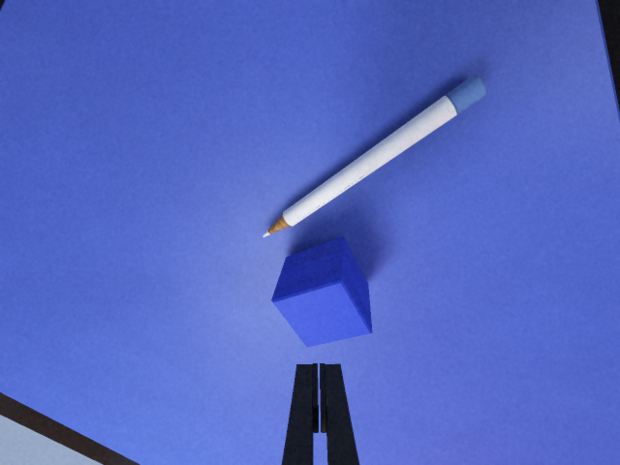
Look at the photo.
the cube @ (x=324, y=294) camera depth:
15.0 cm
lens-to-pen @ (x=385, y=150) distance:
13.9 cm
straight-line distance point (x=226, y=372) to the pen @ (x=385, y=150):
27.3 cm
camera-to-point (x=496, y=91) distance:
12.9 cm
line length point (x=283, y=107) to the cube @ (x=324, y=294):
10.4 cm
